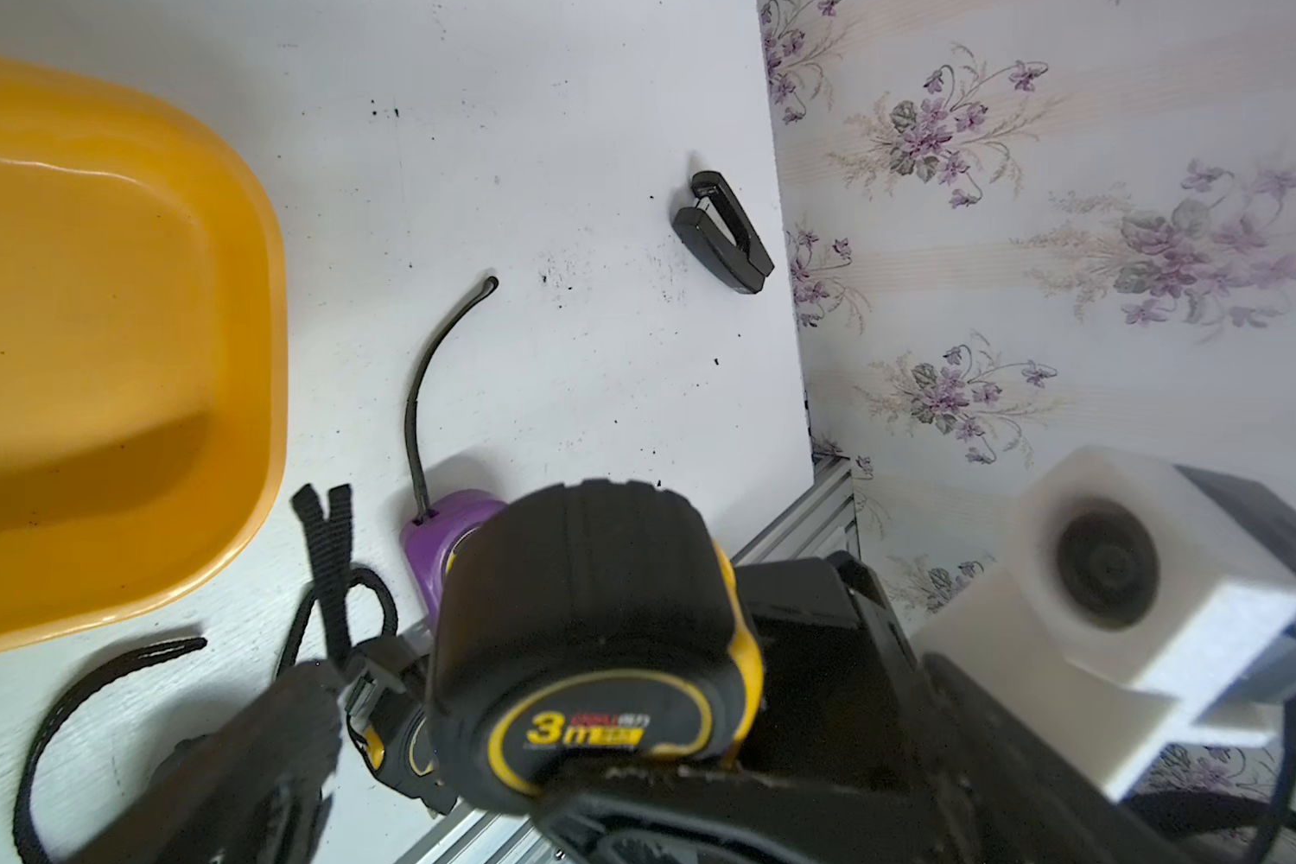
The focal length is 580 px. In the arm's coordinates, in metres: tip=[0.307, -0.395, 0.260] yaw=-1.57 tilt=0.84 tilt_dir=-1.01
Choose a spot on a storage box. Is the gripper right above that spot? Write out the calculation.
Storage box: pixel (28, 312)
Spot straight below the gripper: (267, 446)
Gap right in the image ≈ -0.077 m
Gap up in the image ≈ 0.059 m
Image right, in the arm's axes = (cos(yaw), sin(yaw)) = (cos(-1.57), sin(-1.57)) = (0.001, -1.000)
Image up, in the arm's axes = (-sin(yaw), cos(yaw)) = (1.000, 0.001)
Move = gap right · image right + gap up · image up = -0.077 · (0.001, -1.000) + 0.059 · (1.000, 0.001) = (0.059, 0.077) m
Target = tip + move = (0.307, -0.395) + (0.059, 0.077) = (0.366, -0.318) m
Distance to move = √(0.059² + 0.077²) = 0.097 m
Lined up (within 0.02 m)? 0.097 ≥ 0.02, so no
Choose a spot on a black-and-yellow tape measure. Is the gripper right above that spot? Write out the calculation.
Black-and-yellow tape measure: pixel (595, 634)
Spot straight below the gripper: (267, 446)
Gap right in the image ≈ -0.004 m
Gap up in the image ≈ 0.008 m (measured parallel to the ground, though from here the point appears below the landing spot)
Image right, in the arm's axes = (cos(yaw), sin(yaw)) = (cos(-1.57), sin(-1.57)) = (0.001, -1.000)
Image up, in the arm's axes = (-sin(yaw), cos(yaw)) = (1.000, 0.001)
Move = gap right · image right + gap up · image up = -0.004 · (0.001, -1.000) + 0.008 · (1.000, 0.001) = (0.008, 0.004) m
Target = tip + move = (0.307, -0.395) + (0.008, 0.004) = (0.315, -0.391) m
Distance to move = √(0.008² + 0.004²) = 0.009 m
Lined up (within 0.02 m)? 0.009 < 0.02, so yes
